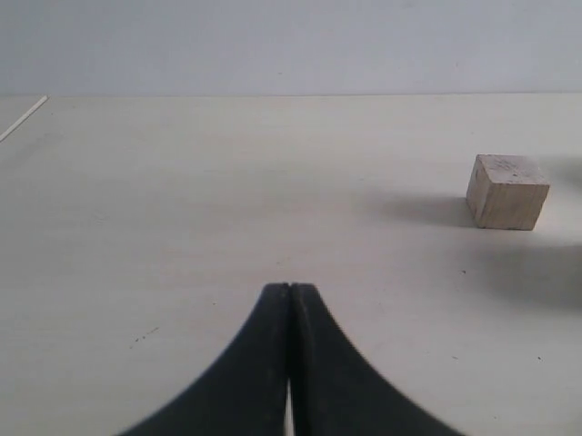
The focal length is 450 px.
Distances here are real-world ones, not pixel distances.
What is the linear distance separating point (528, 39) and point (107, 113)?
0.583 meters

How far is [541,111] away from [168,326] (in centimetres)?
55.7

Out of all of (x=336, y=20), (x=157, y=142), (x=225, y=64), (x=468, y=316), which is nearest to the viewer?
(x=468, y=316)

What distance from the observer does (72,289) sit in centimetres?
35.9

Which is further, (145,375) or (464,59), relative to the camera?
(464,59)

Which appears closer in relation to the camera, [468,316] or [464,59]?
[468,316]

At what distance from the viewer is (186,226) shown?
0.421 meters

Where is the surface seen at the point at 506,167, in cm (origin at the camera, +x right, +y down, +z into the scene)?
(19.4, -2.7, 40.3)

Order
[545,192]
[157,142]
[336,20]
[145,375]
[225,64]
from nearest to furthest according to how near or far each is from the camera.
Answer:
[145,375], [545,192], [157,142], [336,20], [225,64]

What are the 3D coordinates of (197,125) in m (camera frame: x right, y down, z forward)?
(-0.121, -0.095, 0.590)

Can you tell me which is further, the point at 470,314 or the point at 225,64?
the point at 225,64

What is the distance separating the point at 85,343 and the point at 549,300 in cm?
34.2

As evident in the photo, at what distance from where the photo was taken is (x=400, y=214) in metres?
0.431

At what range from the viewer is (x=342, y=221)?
16.71 inches

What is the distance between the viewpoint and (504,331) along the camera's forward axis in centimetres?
32.1

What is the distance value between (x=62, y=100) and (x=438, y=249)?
567mm

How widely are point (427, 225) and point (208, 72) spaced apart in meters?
0.392

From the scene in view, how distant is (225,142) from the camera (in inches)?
21.85

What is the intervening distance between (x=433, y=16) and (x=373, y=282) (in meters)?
0.405

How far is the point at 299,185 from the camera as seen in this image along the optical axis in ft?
1.554

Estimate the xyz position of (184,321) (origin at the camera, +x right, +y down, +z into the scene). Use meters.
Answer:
(-0.077, 0.091, 0.331)

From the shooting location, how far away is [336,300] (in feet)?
1.130

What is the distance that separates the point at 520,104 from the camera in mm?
630
